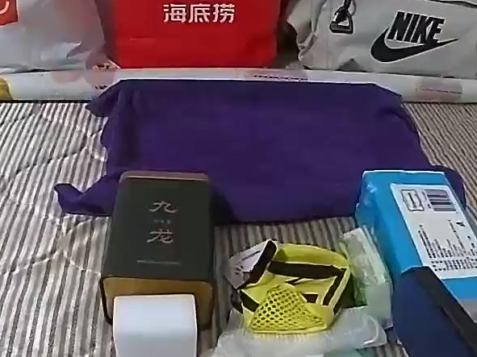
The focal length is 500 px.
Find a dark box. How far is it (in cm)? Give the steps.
Pixel: (161, 225)
Opposite edges: (107, 245), (211, 251)
Size in the image = √((211 − 107)² + (251 − 245)²) = 104 px
Real size ≈ 7.6 cm
Distance from the camera = focal length × real size / size in the image = 500 × 7.6 / 104 = 36.5 cm
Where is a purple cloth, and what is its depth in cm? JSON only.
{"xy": [282, 152], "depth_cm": 54.6}
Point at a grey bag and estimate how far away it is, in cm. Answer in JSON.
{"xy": [357, 14], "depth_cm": 65.2}
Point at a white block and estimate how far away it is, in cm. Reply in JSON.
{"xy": [156, 330], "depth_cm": 27.5}
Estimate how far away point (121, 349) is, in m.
0.28
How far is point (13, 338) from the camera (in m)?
0.34
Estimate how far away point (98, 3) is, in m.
0.69
